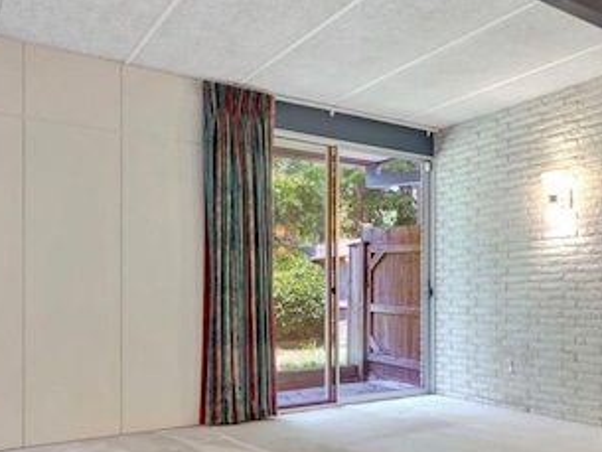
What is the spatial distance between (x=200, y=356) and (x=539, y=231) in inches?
119

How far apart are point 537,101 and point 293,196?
244cm

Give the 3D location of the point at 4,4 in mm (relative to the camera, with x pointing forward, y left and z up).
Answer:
(3551, 1682, 1224)

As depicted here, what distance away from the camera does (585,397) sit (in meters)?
4.55

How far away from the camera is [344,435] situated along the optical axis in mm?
4104

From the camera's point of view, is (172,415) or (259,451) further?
(172,415)

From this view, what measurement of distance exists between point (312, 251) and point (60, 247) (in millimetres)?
3113

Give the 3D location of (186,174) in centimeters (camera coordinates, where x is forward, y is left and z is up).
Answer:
(466, 89, 37)

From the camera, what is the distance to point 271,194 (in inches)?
194

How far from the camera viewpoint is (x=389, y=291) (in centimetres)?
707

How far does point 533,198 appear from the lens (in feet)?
17.1

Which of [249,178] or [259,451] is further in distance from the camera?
[249,178]

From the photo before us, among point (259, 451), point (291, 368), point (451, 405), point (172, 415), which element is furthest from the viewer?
point (291, 368)

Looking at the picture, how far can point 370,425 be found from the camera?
4.44 meters

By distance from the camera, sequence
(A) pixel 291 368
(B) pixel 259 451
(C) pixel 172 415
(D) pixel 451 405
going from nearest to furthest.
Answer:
(B) pixel 259 451 < (C) pixel 172 415 < (D) pixel 451 405 < (A) pixel 291 368

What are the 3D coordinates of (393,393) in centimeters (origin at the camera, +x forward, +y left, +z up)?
(575, -92, -168)

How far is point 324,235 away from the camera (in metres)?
5.69

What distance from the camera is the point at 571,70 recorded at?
4.65 m

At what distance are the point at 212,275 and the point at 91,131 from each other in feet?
4.37

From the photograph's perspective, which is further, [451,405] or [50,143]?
[451,405]

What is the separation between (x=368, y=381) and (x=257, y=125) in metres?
3.56

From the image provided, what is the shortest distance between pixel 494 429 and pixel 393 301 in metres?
2.76

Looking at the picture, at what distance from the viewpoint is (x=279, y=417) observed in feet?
15.4
